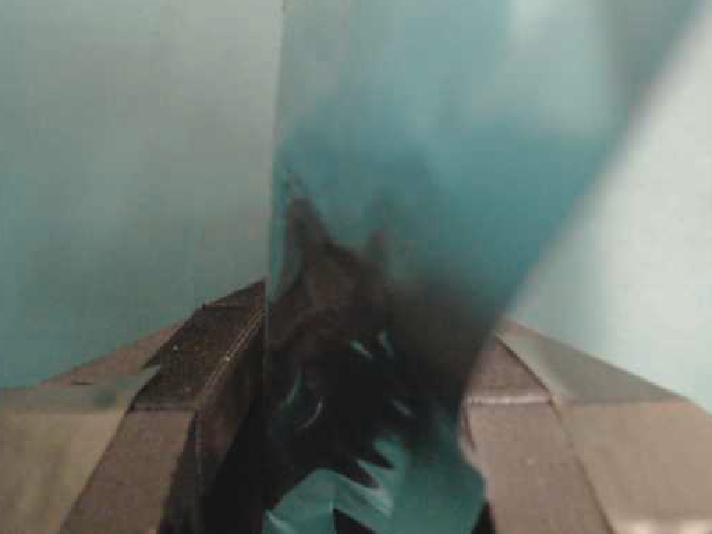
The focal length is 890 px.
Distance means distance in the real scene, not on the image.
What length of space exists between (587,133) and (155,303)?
0.106 meters

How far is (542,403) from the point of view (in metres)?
0.089

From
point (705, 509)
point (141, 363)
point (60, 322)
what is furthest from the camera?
point (60, 322)

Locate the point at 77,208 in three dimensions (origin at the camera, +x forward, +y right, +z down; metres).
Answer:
(0.175, -0.055, -0.012)

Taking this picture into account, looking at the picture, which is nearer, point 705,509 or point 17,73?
point 705,509

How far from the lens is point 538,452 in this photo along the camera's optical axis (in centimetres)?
8.2

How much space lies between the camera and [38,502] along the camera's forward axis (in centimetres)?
7.5

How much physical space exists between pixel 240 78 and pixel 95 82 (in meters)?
0.031

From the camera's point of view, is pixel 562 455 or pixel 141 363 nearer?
pixel 562 455

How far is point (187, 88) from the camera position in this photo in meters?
0.190

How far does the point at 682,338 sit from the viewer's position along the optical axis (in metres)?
0.187

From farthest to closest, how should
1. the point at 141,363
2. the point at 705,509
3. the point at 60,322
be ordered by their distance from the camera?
the point at 60,322 > the point at 141,363 > the point at 705,509

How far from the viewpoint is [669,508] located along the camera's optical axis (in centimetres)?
7.5

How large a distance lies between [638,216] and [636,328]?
0.027 metres

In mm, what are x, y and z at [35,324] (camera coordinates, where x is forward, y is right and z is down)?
(164, -59, 11)

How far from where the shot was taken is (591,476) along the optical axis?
7.9 cm

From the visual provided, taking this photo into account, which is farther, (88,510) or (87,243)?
(87,243)

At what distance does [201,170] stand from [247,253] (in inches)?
0.81

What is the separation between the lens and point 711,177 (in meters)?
0.206

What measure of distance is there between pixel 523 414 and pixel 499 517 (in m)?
0.016

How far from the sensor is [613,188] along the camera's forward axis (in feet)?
0.659

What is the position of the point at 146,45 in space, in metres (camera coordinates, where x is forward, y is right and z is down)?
(0.194, -0.046, -0.049)
